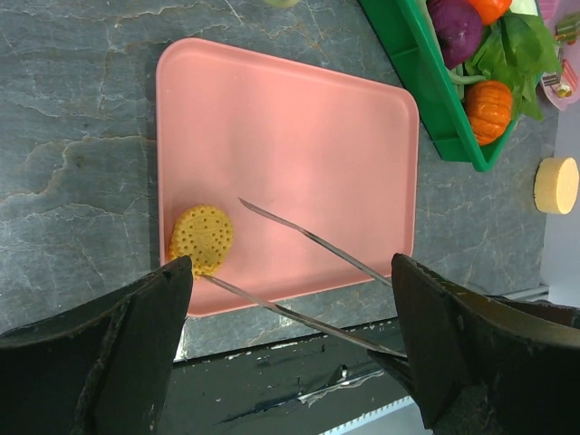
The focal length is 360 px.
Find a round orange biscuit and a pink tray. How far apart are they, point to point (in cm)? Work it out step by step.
Round orange biscuit: at (202, 236), depth ≈ 27.4 cm
Pink tray: at (313, 144), depth ≈ 35.5 cm
Difference across the image ≈ 12.5 cm
Depth difference = 35.5 − 27.4 = 8.1 cm
Distance = √(difference across the image² + depth difference²) = √(12.5² + 8.1²) = 14.9 cm
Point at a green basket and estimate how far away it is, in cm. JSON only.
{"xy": [397, 20], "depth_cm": 35.9}
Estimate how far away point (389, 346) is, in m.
0.459
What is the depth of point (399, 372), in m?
0.234
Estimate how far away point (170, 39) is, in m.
0.270
